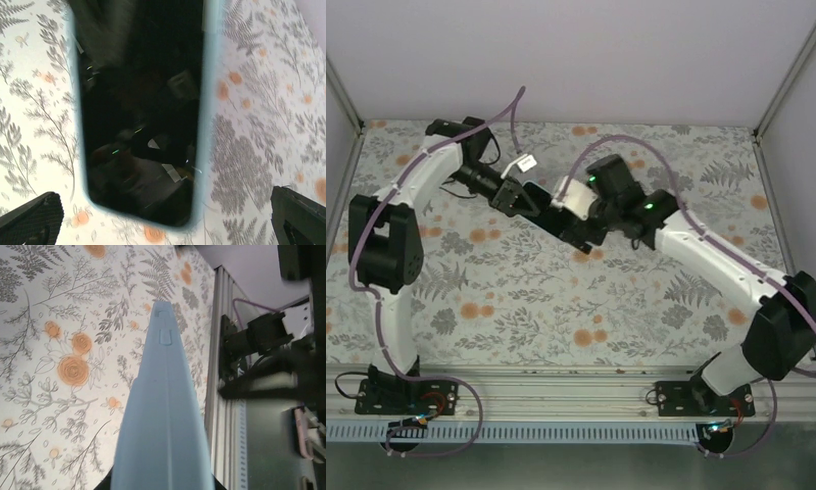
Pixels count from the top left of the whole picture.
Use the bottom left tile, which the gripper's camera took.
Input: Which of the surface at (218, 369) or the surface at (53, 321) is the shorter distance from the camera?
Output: the surface at (53, 321)
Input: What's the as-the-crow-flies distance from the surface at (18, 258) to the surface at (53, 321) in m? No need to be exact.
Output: approx. 0.08 metres
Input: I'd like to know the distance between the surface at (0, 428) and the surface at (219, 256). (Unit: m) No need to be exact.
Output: approx. 0.71 metres
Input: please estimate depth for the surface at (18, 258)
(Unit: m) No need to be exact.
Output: approx. 0.26 metres
